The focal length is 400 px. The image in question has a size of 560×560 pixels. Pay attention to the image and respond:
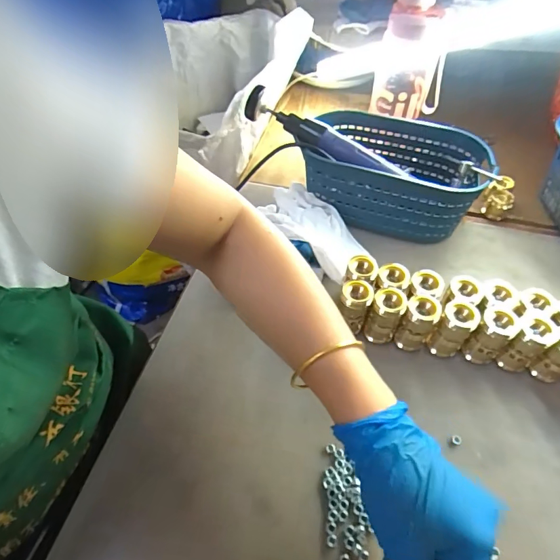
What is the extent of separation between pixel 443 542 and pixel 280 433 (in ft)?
0.535

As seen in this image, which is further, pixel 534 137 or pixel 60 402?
pixel 534 137

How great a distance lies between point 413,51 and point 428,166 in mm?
153

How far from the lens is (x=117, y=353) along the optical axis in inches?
17.20

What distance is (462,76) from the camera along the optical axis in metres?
0.733

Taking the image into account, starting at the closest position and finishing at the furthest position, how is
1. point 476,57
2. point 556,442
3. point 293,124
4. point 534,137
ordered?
point 556,442, point 293,124, point 534,137, point 476,57

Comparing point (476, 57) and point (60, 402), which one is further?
point (476, 57)

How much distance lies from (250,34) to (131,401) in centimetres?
65.7

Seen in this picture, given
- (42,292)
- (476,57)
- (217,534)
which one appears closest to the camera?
(42,292)

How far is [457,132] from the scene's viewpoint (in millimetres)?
511

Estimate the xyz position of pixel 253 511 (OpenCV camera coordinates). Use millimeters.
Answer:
(-21, 190, 327)

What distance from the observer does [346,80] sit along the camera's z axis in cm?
72.6

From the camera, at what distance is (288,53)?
2.354ft

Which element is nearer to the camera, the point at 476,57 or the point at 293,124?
the point at 293,124

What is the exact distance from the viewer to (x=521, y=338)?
37.2 centimetres

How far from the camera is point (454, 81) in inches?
29.34

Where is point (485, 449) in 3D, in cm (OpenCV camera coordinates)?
(18.3, 15.1, 35.5)

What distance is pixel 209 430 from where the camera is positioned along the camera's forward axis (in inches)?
14.41

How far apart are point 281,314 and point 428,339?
0.647 feet

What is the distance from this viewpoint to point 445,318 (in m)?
0.382

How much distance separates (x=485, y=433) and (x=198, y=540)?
26.5 centimetres

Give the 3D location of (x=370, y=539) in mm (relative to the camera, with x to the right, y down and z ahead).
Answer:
(70, 202, 309)

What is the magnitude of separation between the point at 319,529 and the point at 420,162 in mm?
472
